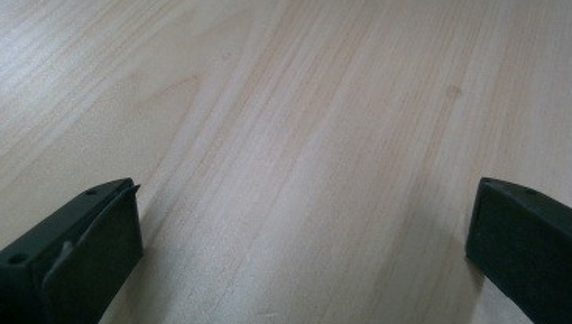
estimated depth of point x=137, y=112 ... 0.118 m
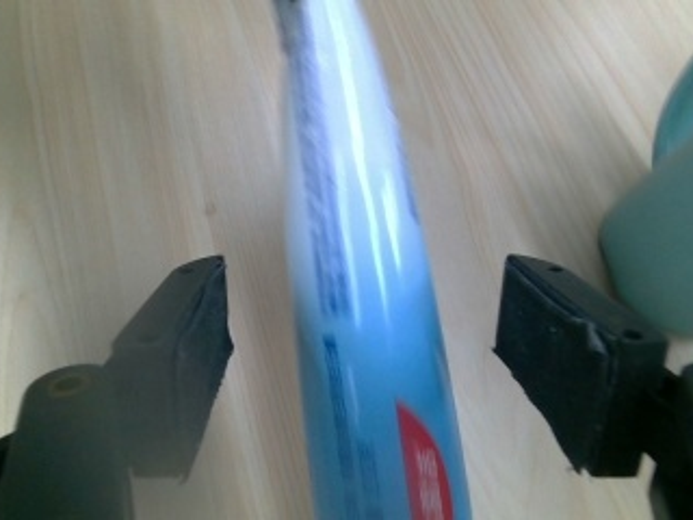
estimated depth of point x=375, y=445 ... 0.098 m
